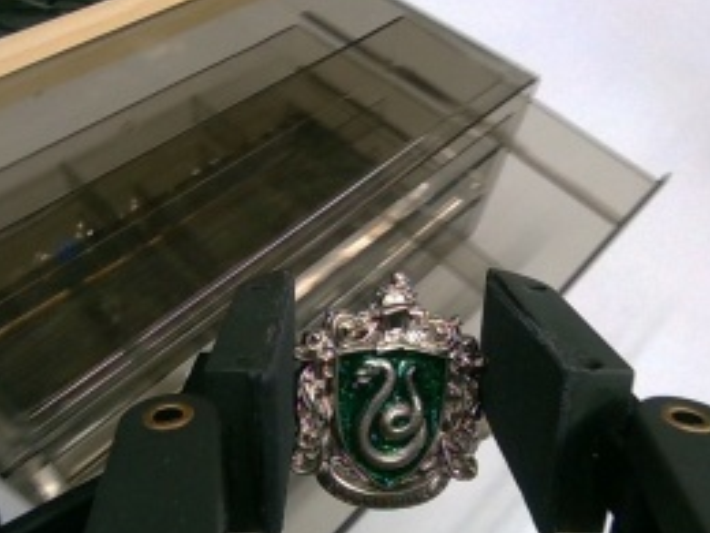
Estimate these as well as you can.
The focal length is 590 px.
Operator: What's the range from the camera to point x=389, y=474, in centimeters? Reply in plain English.
Robot: It's about 8.5 cm away.
Operator: Give a pixel on a small green snake crest badge, and its distance along the optical axis in centimeters. If something is missing from the image, reply "skip".
Robot: x=389, y=394, 8.5 cm
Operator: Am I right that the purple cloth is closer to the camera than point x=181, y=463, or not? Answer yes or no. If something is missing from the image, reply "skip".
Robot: skip
